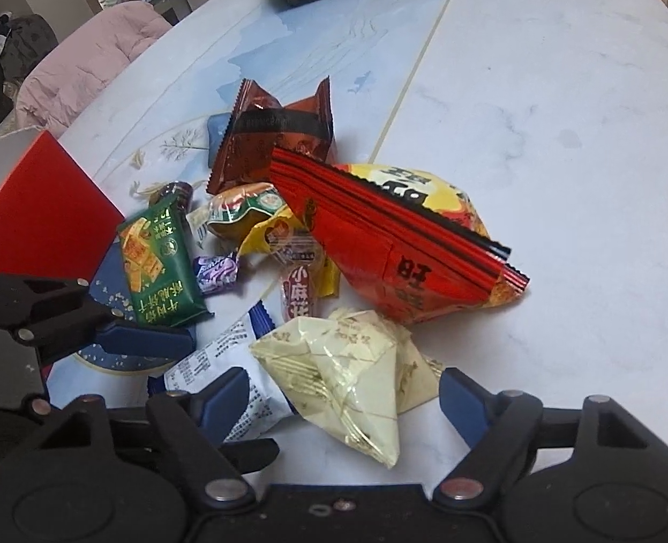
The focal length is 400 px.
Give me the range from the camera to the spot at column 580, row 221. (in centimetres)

19.7 cm

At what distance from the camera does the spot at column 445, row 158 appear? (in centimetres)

24.5 cm

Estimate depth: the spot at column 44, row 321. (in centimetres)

13.6 cm

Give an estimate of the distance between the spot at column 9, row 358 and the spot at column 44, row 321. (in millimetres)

30 mm

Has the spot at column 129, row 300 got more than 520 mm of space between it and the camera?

nope

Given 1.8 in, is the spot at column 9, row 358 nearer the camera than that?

nope

